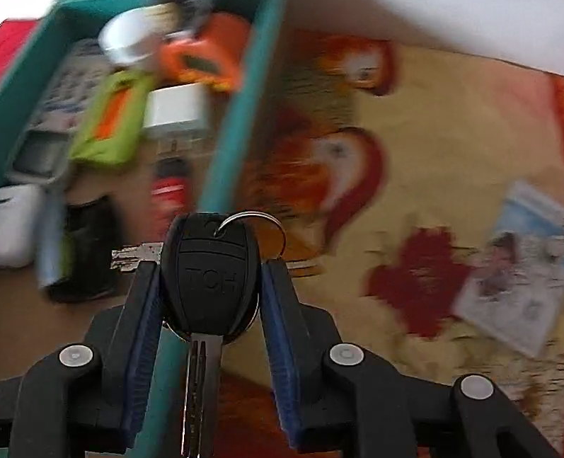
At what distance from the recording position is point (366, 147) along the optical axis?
0.814 ft

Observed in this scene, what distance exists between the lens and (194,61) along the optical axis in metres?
0.250

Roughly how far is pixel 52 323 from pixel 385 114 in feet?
0.756

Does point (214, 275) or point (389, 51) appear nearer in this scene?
point (214, 275)

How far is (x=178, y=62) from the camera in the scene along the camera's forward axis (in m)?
0.257

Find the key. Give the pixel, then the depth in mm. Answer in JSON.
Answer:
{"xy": [209, 287], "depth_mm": 116}

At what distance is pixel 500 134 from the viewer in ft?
0.785

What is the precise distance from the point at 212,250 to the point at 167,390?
6.7cm

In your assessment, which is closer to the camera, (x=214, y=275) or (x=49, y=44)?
(x=214, y=275)

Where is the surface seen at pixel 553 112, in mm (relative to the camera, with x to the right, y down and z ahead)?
(182, -66, 239)

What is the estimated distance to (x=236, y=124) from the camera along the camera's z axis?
20.0 centimetres

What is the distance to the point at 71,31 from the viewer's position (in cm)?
29.1

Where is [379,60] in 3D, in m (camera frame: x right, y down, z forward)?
(0.068, -0.109, 0.271)

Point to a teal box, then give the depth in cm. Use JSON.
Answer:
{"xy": [100, 139], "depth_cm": 25.0}

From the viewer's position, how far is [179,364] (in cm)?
15.9

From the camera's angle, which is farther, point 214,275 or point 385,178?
point 385,178

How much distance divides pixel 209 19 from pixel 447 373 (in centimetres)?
23.4

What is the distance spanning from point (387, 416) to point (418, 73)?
24.9cm

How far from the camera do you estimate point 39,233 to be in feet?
0.785
